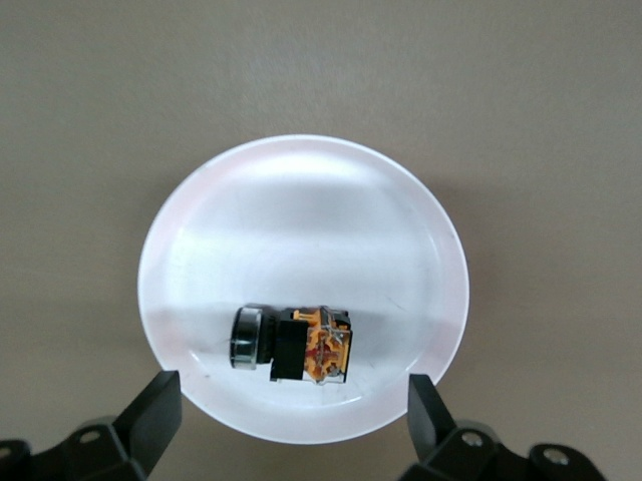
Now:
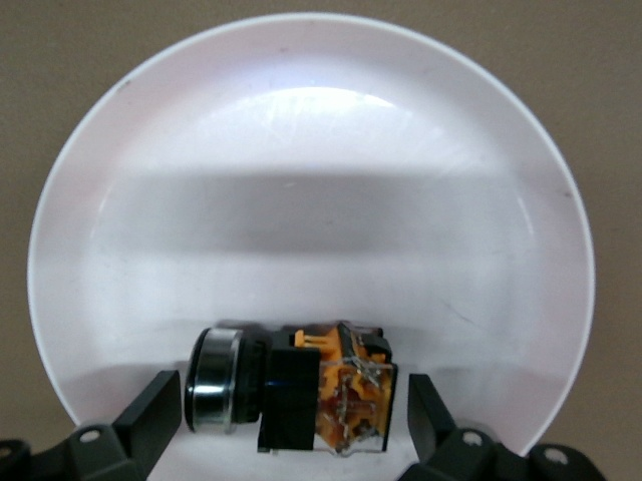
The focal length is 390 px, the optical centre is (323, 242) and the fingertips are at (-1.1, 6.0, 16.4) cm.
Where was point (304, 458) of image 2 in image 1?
[297, 385]
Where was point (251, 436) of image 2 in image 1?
[266, 371]
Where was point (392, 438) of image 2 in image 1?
[349, 375]
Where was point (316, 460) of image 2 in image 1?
[304, 386]
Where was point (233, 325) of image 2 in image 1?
[256, 306]
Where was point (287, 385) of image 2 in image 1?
[288, 341]
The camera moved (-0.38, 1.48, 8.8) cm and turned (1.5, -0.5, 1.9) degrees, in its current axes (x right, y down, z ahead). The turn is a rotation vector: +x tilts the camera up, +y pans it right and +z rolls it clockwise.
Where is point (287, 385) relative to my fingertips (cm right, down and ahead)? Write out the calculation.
In image 1: (288, 341)
Lens distortion: small
With the camera's turn undone = (288, 341) rotated by (-1.5, 0.5, -1.9) degrees = (295, 353)
Parallax in y = 353 - 385 = -32 px
Pixels from centre = 353 - 242 = 111 px
Depth = (focal length · move down - pixels from centre · move ahead) / parallax = (390 · 1.48 - 111 · 8.8) / (-32) = (577.2 - 976.8) / (-32) = -399.6 / (-32) = 12.5 cm
Right of the camera = (x - centre x) · depth / focal length = (287 - 323) · 12.5 / 390 = -1.2 cm
Down from the camera = (y - centre y) · depth / focal length = (385 - 242) · 12.5 / 390 = 4.6 cm
From the fingertips = (right, down, depth) - fingertips = (-1.2, 4.6, 12.5) - (-1.1, 6.0, 16.4) = (-0.1, -1.4, -3.9) cm
Would the fingertips close on that exact spot? maybe
